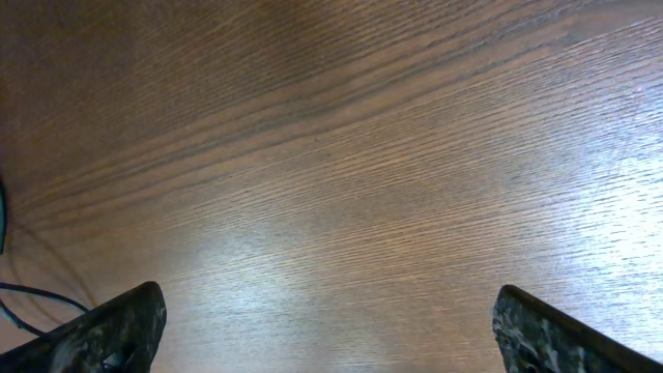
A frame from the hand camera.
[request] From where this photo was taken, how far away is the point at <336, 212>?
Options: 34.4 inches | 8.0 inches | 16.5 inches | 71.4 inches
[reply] 8.0 inches
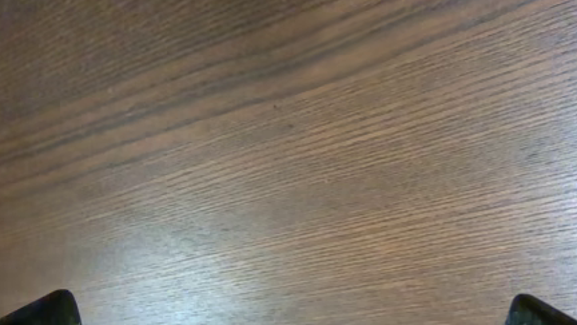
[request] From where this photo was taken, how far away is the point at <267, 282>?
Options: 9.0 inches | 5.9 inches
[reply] 9.0 inches
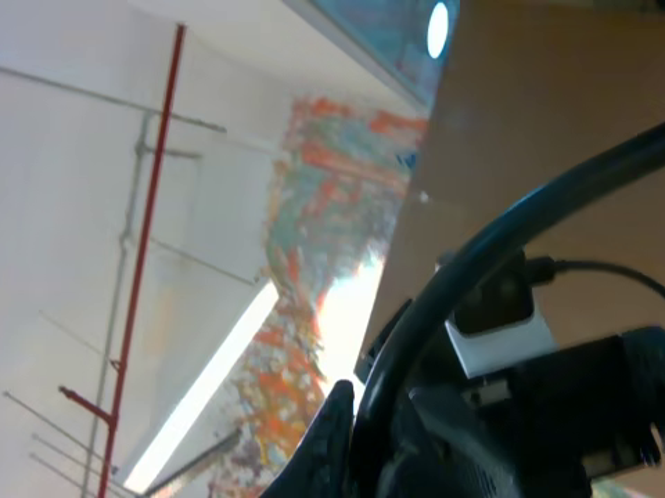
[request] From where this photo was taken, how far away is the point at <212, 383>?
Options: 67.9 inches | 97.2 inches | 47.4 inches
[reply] 97.2 inches
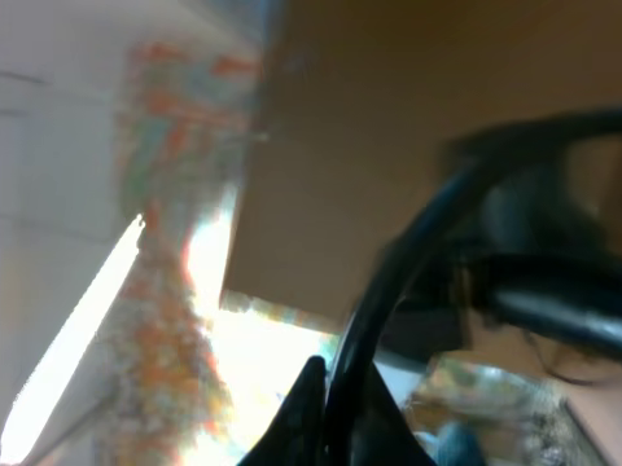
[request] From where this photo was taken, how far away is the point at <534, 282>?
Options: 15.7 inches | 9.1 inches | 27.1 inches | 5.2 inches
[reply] 9.1 inches
